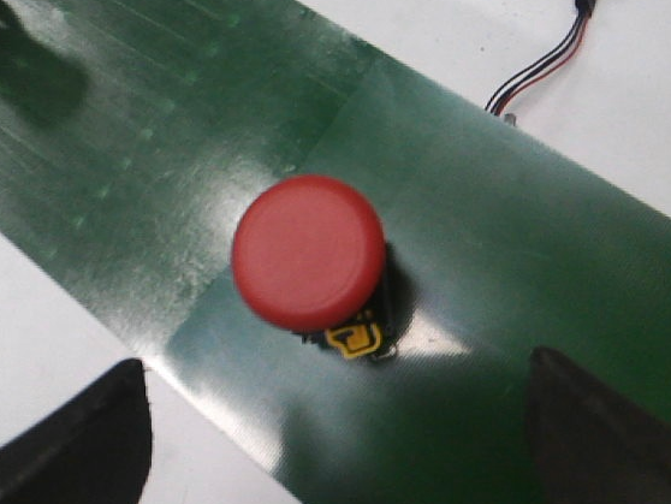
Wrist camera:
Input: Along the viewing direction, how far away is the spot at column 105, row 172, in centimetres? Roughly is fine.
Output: Maybe 24 centimetres.
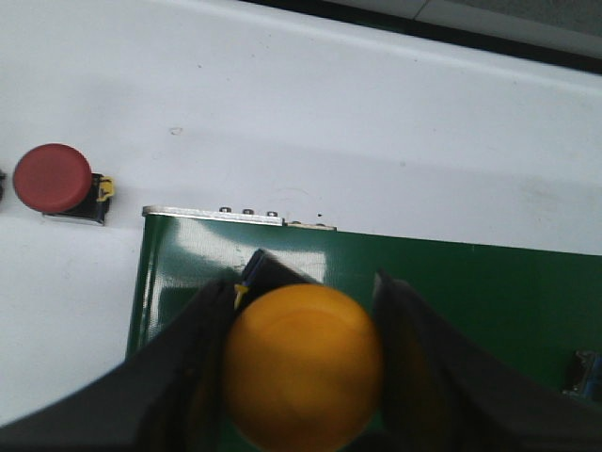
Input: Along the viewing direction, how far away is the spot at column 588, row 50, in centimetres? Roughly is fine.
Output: Maybe 42 centimetres.
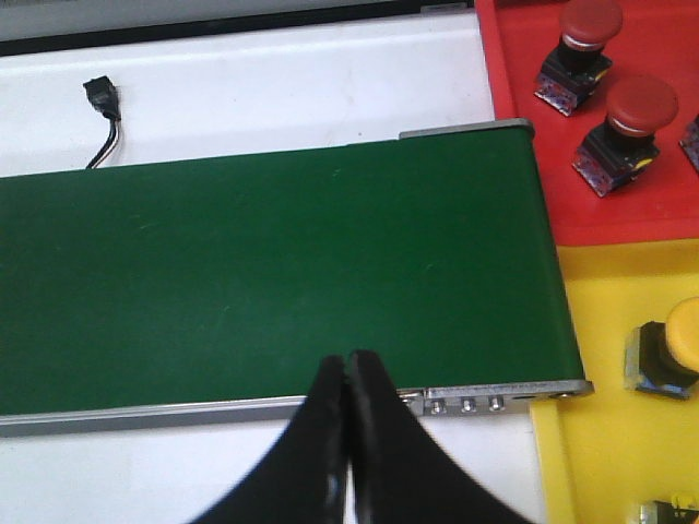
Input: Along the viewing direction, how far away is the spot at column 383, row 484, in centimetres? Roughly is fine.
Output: Maybe 7 centimetres.
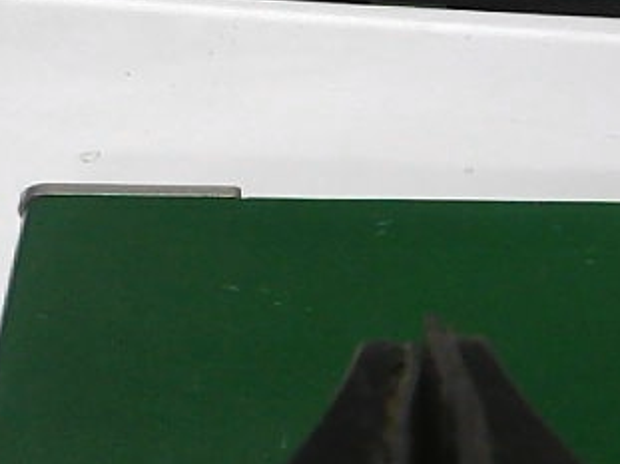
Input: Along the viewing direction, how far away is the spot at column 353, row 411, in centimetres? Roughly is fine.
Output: Maybe 10 centimetres.
